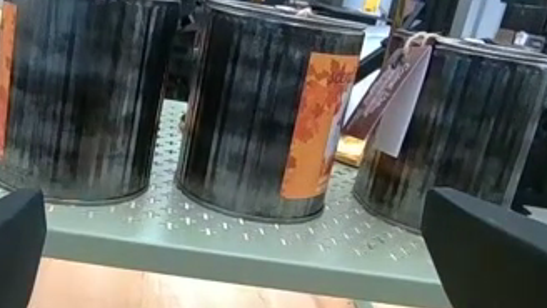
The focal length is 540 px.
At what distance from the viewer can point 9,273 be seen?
0.085 metres

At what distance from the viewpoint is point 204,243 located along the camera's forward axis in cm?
21.3

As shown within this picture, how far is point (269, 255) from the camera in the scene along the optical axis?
0.218 m

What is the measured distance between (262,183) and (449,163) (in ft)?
0.280

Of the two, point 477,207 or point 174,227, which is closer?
point 477,207

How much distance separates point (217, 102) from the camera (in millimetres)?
236

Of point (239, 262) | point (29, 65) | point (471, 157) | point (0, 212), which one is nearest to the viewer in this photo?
point (0, 212)

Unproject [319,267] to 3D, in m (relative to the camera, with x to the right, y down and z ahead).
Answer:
(0.017, 0.045, 0.221)

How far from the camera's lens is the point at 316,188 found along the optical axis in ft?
0.825

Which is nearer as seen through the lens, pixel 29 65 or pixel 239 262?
pixel 29 65

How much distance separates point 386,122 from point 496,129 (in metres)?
0.046

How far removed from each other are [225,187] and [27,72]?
98mm

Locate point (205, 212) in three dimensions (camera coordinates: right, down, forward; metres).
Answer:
(-0.031, 0.026, 0.240)

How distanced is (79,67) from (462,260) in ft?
0.483

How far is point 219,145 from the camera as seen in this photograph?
9.37 inches

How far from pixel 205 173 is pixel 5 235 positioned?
16.2 centimetres

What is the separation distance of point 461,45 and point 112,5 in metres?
0.151

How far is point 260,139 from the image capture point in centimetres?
23.2

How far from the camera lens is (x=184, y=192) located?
254mm

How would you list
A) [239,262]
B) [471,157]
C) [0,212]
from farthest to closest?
[471,157]
[239,262]
[0,212]

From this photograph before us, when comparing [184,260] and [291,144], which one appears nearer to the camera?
[184,260]

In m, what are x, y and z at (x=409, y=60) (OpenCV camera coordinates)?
(0.062, -0.044, 0.263)

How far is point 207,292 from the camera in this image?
478 millimetres
